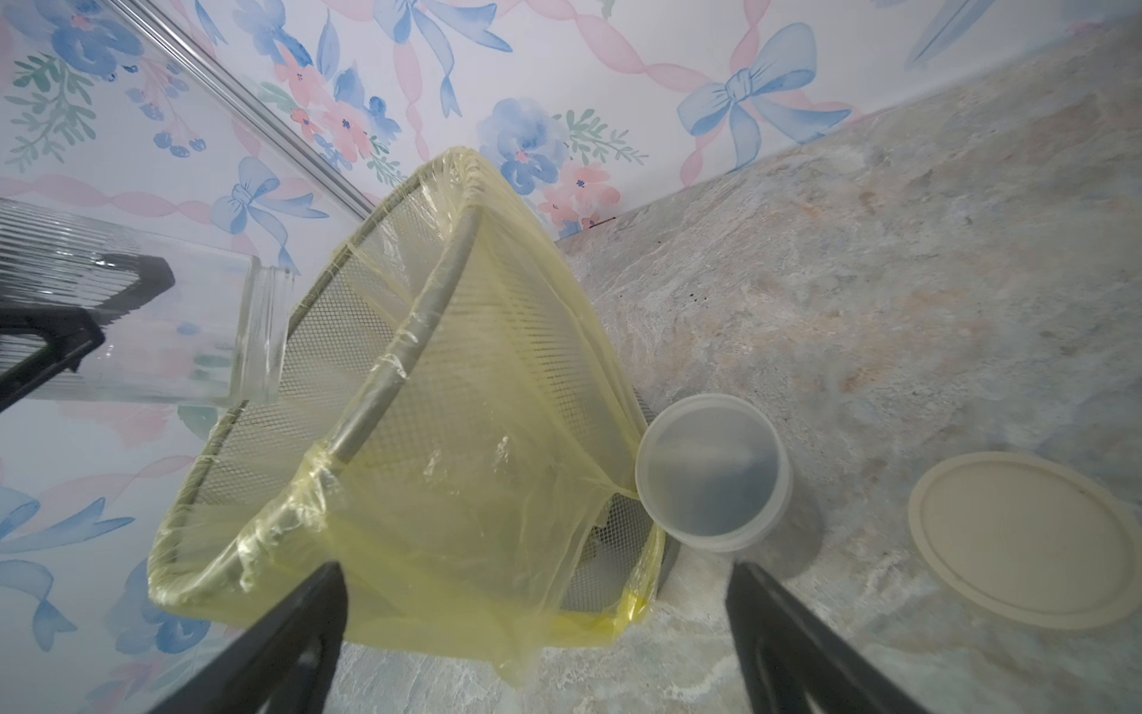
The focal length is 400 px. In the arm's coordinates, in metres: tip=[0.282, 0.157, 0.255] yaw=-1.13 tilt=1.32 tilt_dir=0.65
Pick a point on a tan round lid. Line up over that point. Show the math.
Tan round lid: pixel (1017, 556)
Going straight down, the gripper lands at: (806, 704)
Gap right in the picture ≈ 0.123 m
Gap up in the picture ≈ 0.047 m
Picture right, in the arm's axes = (cos(yaw), sin(yaw)) = (cos(-1.13), sin(-1.13)) = (0.427, -0.904)
Picture up, in the arm's axes = (-sin(yaw), cos(yaw)) = (0.904, 0.427)
Move = gap right * picture right + gap up * picture up = 0.123 * (0.427, -0.904) + 0.047 * (0.904, 0.427) = (0.095, -0.091) m
Goal = tip + move = (0.282, 0.157) + (0.095, -0.091) = (0.377, 0.066) m
Length of the move = sqrt(0.095^2 + (-0.091)^2) = 0.132 m
Lined up before moving (within 0.02 m)? 0.132 >= 0.02, so no
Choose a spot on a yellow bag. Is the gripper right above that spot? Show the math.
Yellow bag: pixel (461, 427)
Going straight down, the gripper lands at: (806, 704)
Gap right in the picture ≈ -0.042 m
Gap up in the picture ≈ 0.061 m
Picture right, in the arm's axes = (cos(yaw), sin(yaw)) = (cos(-1.13), sin(-1.13)) = (0.427, -0.904)
Picture up, in the arm's axes = (-sin(yaw), cos(yaw)) = (0.904, 0.427)
Move = gap right * picture right + gap up * picture up = -0.042 * (0.427, -0.904) + 0.061 * (0.904, 0.427) = (0.037, 0.064) m
Goal = tip + move = (0.282, 0.157) + (0.037, 0.064) = (0.319, 0.221) m
Length of the move = sqrt(0.037^2 + 0.064^2) = 0.074 m
Lined up (within 0.02 m)? 0.074 >= 0.02, so no
